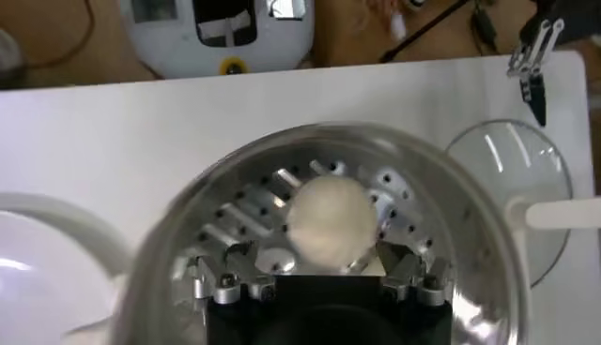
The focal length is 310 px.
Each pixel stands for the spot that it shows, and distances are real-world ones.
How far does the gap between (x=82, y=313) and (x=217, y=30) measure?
0.754m

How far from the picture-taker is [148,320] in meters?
0.225

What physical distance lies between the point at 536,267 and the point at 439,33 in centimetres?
105.7

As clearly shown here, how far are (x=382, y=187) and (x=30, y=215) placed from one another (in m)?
0.382

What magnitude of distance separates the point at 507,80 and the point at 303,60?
0.639 meters

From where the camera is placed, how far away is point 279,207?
268 millimetres

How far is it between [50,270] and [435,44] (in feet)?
4.548

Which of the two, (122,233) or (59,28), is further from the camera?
(59,28)

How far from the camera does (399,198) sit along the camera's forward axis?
29.3cm

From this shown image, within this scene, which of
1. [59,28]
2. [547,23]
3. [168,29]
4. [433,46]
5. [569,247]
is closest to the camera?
[547,23]

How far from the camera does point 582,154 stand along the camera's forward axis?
0.546 metres

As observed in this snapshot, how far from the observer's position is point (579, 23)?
339 mm

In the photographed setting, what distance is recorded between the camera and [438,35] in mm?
1256

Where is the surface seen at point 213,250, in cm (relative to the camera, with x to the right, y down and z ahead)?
(-7.6, 6.4, 25.7)

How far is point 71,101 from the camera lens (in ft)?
1.180

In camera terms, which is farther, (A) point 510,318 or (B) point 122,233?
(B) point 122,233

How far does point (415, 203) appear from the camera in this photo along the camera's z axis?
29.6 cm

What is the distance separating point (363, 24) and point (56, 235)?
117.0 centimetres

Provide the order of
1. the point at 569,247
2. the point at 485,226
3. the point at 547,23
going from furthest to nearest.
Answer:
the point at 569,247 > the point at 547,23 > the point at 485,226

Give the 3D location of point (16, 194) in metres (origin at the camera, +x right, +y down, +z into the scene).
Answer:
(-0.328, 0.024, 0.348)

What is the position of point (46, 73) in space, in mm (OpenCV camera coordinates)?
(-817, -318, 967)

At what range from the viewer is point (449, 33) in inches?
49.94

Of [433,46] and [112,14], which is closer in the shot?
[112,14]
